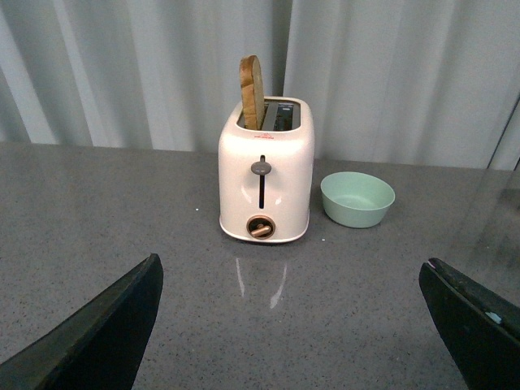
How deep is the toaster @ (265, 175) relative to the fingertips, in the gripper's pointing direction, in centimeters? about 28.5 centimeters
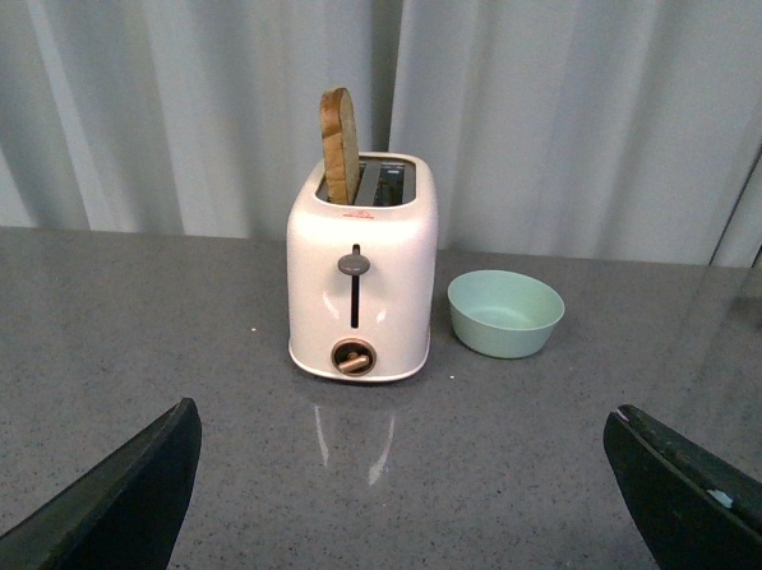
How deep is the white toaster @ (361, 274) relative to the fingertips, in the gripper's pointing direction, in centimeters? about 26.4 centimeters
